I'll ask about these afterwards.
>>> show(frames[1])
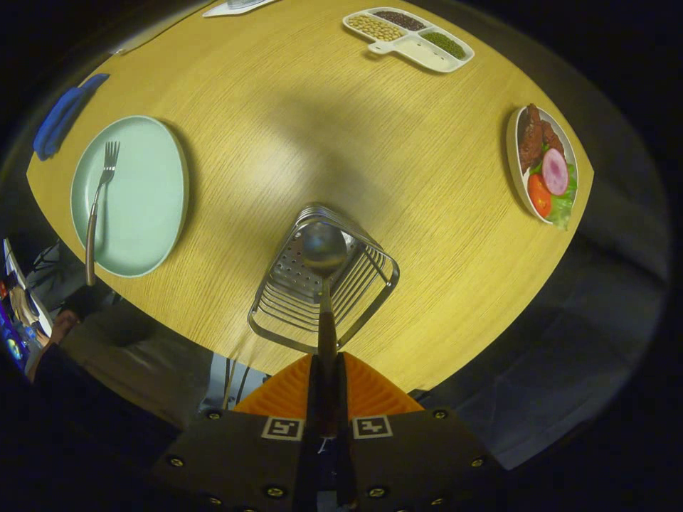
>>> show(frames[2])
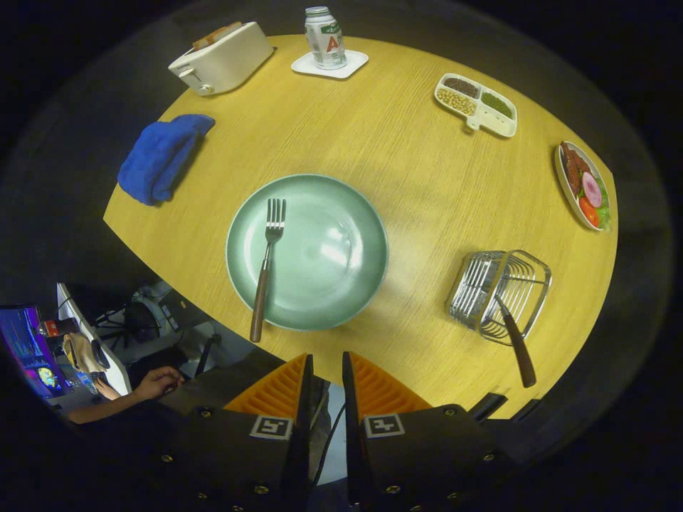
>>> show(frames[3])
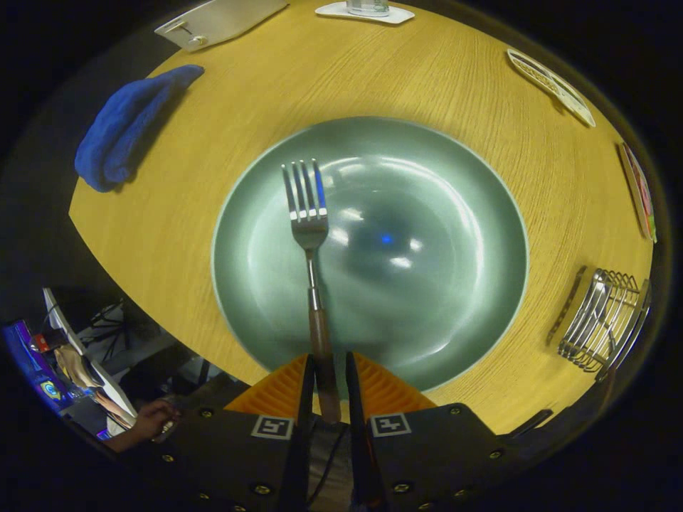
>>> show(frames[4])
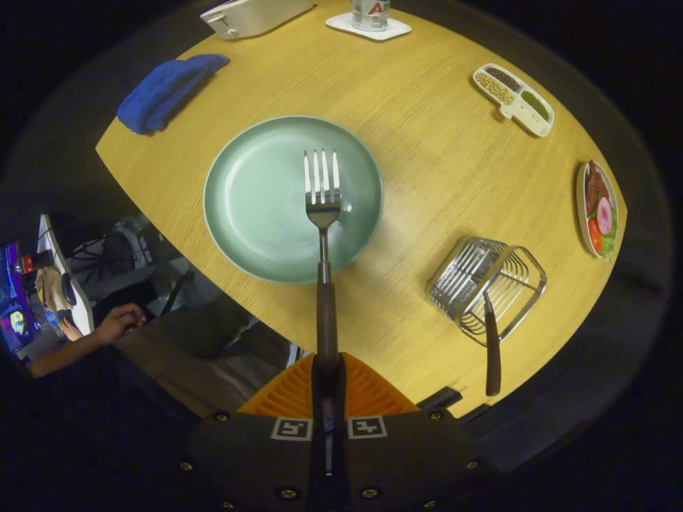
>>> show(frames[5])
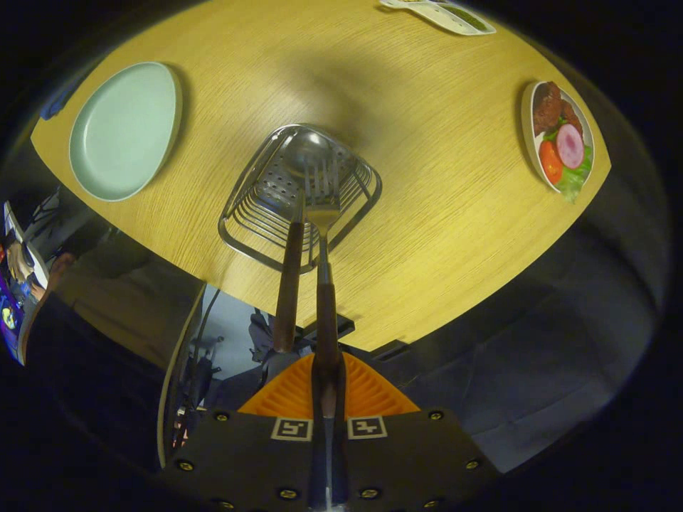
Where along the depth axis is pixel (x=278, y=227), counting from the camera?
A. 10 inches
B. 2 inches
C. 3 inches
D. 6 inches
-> A.
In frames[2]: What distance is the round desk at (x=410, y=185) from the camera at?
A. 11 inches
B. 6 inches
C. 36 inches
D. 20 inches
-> A.
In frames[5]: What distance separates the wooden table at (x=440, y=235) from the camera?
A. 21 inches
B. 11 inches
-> B.
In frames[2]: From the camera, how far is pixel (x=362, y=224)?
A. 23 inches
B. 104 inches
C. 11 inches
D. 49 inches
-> C.
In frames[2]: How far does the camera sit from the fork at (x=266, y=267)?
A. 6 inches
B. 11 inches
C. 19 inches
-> B.
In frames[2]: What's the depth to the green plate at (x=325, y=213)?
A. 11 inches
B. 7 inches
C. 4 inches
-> A.
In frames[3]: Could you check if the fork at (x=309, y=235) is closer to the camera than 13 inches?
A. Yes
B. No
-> A.
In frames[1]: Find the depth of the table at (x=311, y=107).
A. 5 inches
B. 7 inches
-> B.
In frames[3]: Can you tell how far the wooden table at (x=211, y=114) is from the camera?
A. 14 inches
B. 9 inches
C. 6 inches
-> C.
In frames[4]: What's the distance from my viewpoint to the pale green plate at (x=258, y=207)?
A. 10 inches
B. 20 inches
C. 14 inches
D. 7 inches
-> A.
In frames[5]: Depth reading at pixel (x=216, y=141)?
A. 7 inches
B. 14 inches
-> A.
